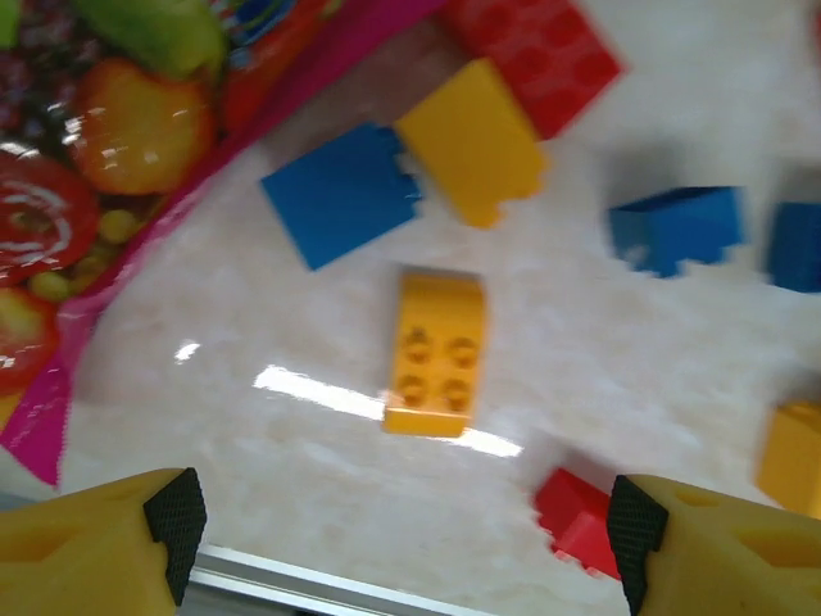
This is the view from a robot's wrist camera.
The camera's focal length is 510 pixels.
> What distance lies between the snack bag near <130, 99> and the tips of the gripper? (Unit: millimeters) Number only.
123
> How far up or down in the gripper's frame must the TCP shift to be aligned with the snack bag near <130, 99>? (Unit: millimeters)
up by 64
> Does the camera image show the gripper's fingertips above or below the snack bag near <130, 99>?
below
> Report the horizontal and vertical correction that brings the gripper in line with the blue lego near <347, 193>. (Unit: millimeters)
left by 18; up by 38
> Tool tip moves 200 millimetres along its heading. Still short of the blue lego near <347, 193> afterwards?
nope
